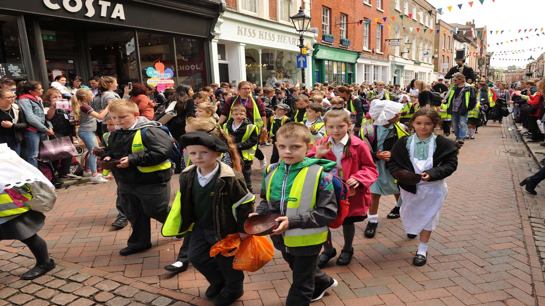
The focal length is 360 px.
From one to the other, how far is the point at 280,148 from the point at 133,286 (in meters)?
1.94

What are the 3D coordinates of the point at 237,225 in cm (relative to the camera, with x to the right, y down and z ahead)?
(-27, 55, 275)

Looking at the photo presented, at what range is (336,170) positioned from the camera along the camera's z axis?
329 cm

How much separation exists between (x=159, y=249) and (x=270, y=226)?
2182mm

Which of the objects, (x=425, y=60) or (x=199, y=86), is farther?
(x=425, y=60)

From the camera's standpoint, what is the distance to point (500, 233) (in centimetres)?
422

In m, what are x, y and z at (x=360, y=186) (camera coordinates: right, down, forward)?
(0.78, 0.30, 3.20)

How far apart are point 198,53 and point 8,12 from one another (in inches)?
235

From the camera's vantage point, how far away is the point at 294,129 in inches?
98.3

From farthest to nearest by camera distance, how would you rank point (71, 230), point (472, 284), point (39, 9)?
1. point (39, 9)
2. point (71, 230)
3. point (472, 284)

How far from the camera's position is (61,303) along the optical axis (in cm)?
304

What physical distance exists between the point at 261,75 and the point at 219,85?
164 inches

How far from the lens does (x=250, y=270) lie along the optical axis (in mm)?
2646

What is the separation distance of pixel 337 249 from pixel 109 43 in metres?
9.17

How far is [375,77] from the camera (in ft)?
91.1

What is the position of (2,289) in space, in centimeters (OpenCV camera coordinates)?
(-244, 124, 326)

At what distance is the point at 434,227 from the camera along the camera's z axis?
354 centimetres

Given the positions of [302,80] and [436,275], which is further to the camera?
[302,80]

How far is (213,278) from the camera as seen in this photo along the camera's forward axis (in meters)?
2.94

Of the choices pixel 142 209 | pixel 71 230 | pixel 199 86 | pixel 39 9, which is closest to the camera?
pixel 142 209

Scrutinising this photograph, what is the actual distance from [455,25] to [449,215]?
2251 inches

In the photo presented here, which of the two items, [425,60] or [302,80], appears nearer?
[302,80]

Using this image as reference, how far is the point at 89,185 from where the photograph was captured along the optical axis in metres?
6.71
